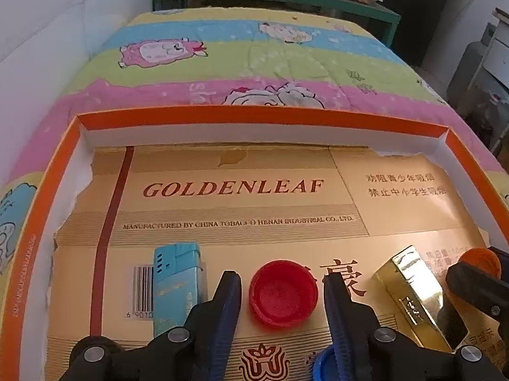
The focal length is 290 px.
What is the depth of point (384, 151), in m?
0.228
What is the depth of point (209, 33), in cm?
36.5
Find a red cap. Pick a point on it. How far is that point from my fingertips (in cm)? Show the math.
Where the fingertips would meet: at (284, 280), depth ≈ 13.1 cm
Red cap: at (284, 300), depth ≈ 12.7 cm
Ahead = object depth - fingertip depth = 12.7 - 13.1 = -0.4 cm
Right of the fingertips ≈ 0.0 cm
Down from the fingertips ≈ 0.9 cm
Distance = sqrt(ahead^2 + right^2 + down^2) = sqrt((-0.4)^2 + 0.0^2 + 0.9^2) = 1.0 cm
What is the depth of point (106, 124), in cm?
16.5
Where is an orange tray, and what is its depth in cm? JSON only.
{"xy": [262, 115], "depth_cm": 18.9}
